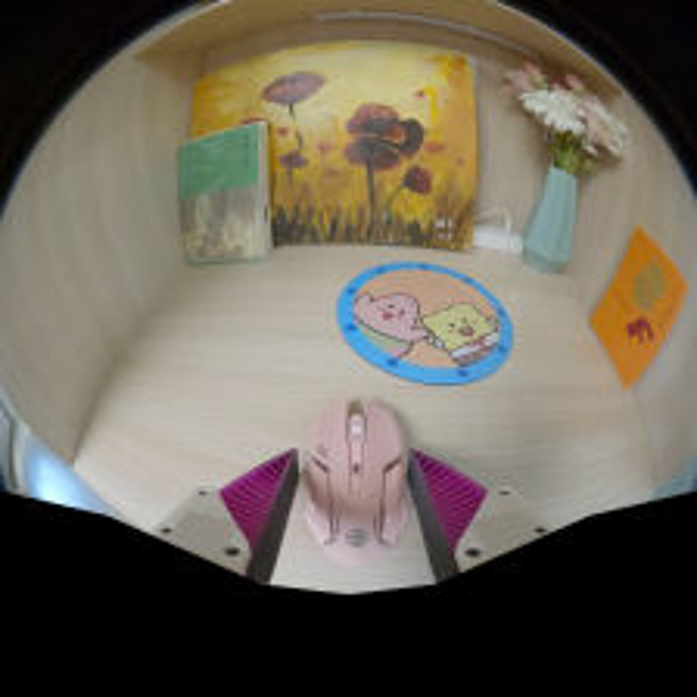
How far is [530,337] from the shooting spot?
0.925ft

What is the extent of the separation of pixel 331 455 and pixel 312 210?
379mm

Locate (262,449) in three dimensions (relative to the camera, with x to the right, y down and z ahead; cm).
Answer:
(-7.0, 8.3, 20.4)

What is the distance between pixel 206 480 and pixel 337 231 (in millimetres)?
392

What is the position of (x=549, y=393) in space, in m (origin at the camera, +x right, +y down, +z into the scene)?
(0.211, 0.048, 0.226)

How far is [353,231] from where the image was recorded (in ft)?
1.357

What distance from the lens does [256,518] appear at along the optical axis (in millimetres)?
85

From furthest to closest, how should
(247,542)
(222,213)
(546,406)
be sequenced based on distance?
1. (222,213)
2. (546,406)
3. (247,542)

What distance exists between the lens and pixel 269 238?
1.370 feet

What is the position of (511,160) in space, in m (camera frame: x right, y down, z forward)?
(0.313, -0.360, 0.351)

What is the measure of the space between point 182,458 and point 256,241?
336mm

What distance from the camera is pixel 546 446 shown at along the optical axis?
0.188 metres

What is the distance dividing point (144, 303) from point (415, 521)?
1.480 feet

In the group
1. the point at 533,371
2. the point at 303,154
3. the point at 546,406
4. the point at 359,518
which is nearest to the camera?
the point at 359,518

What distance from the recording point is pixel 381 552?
5.23 inches

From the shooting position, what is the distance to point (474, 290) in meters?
0.339

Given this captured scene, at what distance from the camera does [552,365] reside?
0.251 m

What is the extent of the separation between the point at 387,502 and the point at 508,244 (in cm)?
49.7

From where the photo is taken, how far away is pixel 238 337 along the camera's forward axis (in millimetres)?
295

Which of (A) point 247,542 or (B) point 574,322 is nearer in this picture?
(A) point 247,542

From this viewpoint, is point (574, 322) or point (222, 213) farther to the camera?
point (222, 213)

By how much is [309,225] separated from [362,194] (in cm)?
10.1
